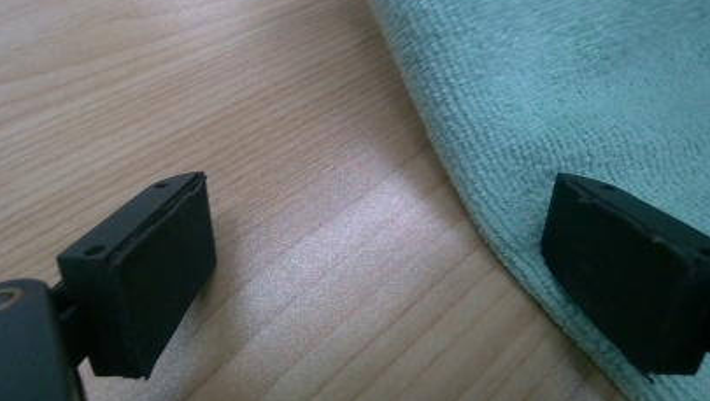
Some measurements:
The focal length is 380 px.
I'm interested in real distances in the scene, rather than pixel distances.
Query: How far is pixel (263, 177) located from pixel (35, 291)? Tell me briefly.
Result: roughly 2.3 inches
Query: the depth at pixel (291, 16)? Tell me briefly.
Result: Roughly 5.3 inches from the viewpoint.
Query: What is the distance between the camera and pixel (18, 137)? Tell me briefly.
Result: About 4.3 inches.
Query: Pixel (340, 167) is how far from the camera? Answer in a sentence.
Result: I'd say 4.3 inches.
